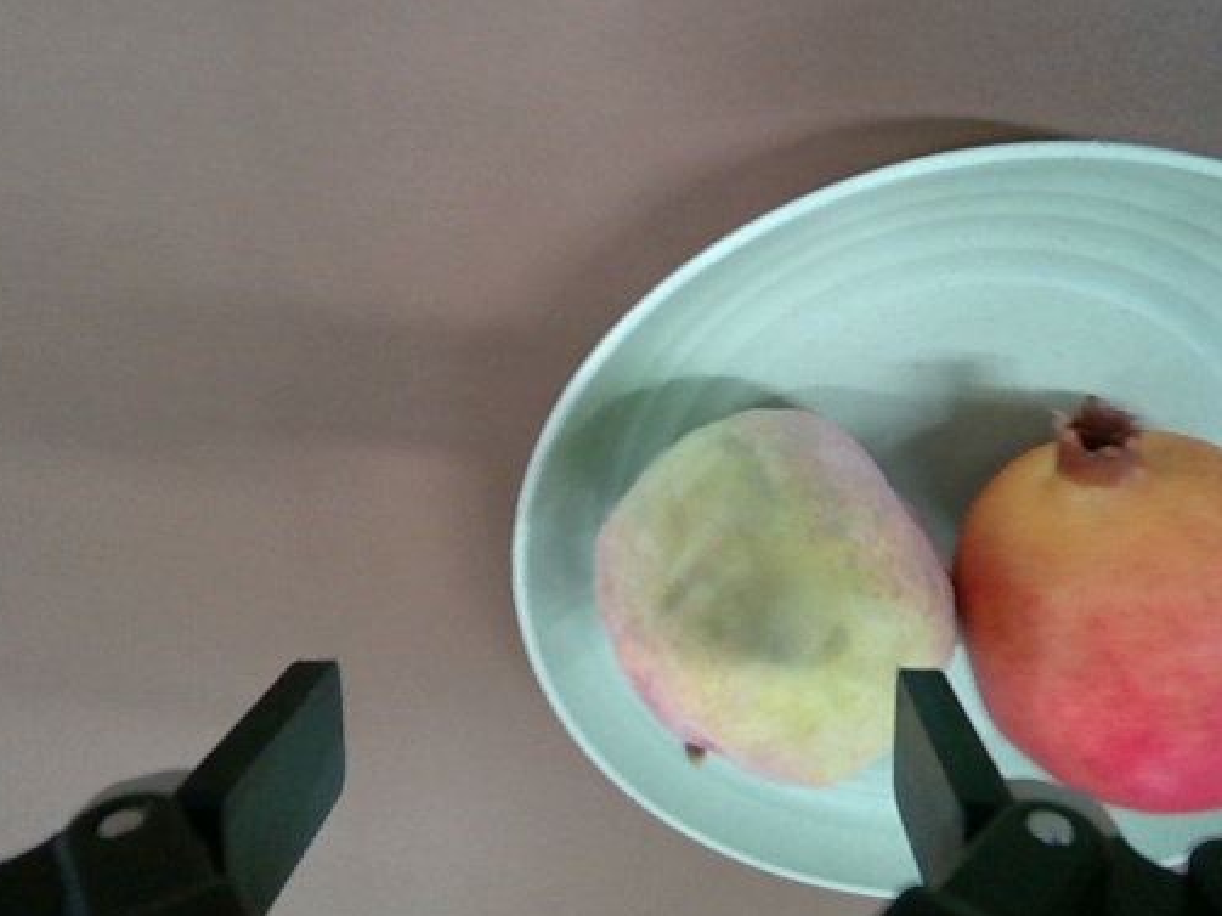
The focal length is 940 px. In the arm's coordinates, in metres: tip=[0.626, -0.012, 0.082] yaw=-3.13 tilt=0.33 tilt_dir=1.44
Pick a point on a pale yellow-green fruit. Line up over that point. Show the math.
Pale yellow-green fruit: at (773, 594)
Spot straight below the gripper: (640, 582)
Offset right in the image ≈ 0.026 m
Offset up in the image ≈ 0.005 m
Image right, in the arm's axes = (cos(yaw), sin(yaw)) = (cos(-3.13), sin(-3.13)) = (-1.000, -0.012)
Image up, in the arm's axes = (-sin(yaw), cos(yaw)) = (0.012, -1.000)
Move = offset right · image right + offset up · image up = 0.026 · (-1.000, -0.012) + 0.005 · (0.012, -1.000) = (-0.026, -0.005) m
New position = tip + move = (0.626, -0.012) + (-0.026, -0.005) = (0.600, -0.017) m
Length of the move = √((-0.026)² + (-0.005)²) = 0.026 m
Lined up before the move (within 0.02 m)? 0.026 ≥ 0.02, so no
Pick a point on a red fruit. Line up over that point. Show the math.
Red fruit: at (1152, 615)
Spot straight below the gripper: (640, 582)
Offset right in the image ≈ 0.098 m
Offset up in the image ≈ 0.002 m
Image right, in the arm's axes = (cos(yaw), sin(yaw)) = (cos(-3.13), sin(-3.13)) = (-1.000, -0.012)
Image up, in the arm's axes = (-sin(yaw), cos(yaw)) = (0.012, -1.000)
Move = offset right · image right + offset up · image up = 0.098 · (-1.000, -0.012) + 0.002 · (0.012, -1.000) = (-0.098, -0.003) m
New position = tip + move = (0.626, -0.012) + (-0.098, -0.003) = (0.528, -0.015) m
Length of the move = √((-0.098)² + (-0.003)²) = 0.098 m
Lined up before the move (within 0.02 m)? 0.098 ≥ 0.02, so no
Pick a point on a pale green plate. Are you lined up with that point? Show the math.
Pale green plate: at (999, 283)
Spot straight below the gripper: (640, 582)
Offset right in the image ≈ 0.079 m
Offset up in the image ≈ 0.046 m
Image right, in the arm's axes = (cos(yaw), sin(yaw)) = (cos(-3.13), sin(-3.13)) = (-1.000, -0.012)
Image up, in the arm's axes = (-sin(yaw), cos(yaw)) = (0.012, -1.000)
Move = offset right · image right + offset up · image up = 0.079 · (-1.000, -0.012) + 0.046 · (0.012, -1.000) = (-0.078, -0.047) m
New position = tip + move = (0.626, -0.012) + (-0.078, -0.047) = (0.548, -0.059) m
Length of the move = √((-0.078)² + (-0.047)²) = 0.091 m
Lined up (within 0.02 m)? 0.091 ≥ 0.02, so no
